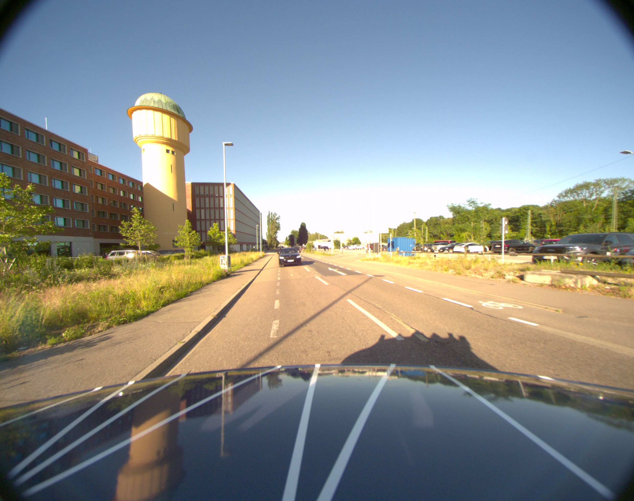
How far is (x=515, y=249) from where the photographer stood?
23867mm

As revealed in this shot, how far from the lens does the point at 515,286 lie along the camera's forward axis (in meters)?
8.36

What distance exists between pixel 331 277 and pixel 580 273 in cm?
966

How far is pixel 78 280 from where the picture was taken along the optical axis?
32.3 ft

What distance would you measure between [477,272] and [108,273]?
1787cm

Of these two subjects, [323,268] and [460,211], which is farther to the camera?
[323,268]

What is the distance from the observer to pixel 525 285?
27.5 ft

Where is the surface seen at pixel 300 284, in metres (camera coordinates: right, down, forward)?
(-0.84, 1.49, 10.59)

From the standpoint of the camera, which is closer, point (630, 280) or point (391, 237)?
point (630, 280)

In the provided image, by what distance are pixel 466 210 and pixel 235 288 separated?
13940 millimetres

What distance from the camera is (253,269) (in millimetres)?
18323

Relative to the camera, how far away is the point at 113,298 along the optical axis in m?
6.21

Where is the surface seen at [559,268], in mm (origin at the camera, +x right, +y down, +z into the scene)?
(9655, 638, 8914)

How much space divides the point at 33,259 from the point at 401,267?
72.2 ft

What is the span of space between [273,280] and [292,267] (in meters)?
7.06

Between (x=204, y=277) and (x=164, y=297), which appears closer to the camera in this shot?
(x=164, y=297)

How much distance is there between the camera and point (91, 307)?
5.80 metres

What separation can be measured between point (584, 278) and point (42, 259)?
2307cm

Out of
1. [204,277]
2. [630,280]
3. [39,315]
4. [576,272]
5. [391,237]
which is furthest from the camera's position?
[391,237]

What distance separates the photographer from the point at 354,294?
305 inches

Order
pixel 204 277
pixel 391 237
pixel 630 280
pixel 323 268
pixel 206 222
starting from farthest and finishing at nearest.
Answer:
pixel 206 222 > pixel 391 237 > pixel 323 268 > pixel 204 277 > pixel 630 280

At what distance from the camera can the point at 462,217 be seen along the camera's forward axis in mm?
13863

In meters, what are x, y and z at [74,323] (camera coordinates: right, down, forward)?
(-5.52, 1.59, 5.04)
